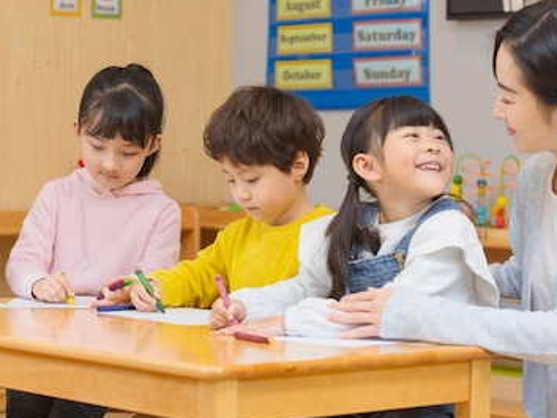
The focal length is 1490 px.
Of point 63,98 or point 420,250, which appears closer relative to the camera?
point 420,250

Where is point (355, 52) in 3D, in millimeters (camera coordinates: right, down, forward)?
(271, -549, 5247)

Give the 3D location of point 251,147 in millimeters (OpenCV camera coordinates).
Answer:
(-49, -112, 2710)

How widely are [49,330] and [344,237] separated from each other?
506 mm

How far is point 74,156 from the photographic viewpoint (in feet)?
17.4

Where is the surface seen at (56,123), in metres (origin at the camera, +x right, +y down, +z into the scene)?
(-0.79, -0.30, 5.26)

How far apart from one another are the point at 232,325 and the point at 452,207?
40 cm

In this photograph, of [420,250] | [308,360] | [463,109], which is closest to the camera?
[308,360]

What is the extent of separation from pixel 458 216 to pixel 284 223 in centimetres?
51

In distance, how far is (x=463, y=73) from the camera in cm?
487

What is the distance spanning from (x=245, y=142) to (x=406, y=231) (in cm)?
42

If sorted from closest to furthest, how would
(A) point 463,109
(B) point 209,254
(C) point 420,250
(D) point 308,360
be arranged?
(D) point 308,360
(C) point 420,250
(B) point 209,254
(A) point 463,109

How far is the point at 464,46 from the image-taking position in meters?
4.87

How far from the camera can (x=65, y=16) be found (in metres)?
5.30

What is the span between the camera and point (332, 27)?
5320mm

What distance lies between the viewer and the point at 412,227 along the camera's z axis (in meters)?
2.42

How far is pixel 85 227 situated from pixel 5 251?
6.37 ft

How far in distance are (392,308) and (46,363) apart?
0.51 meters

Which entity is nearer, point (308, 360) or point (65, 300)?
point (308, 360)

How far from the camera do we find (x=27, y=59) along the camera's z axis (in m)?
5.21

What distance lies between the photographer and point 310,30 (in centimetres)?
539

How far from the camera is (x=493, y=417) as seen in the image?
4.34 metres

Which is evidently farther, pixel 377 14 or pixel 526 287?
pixel 377 14
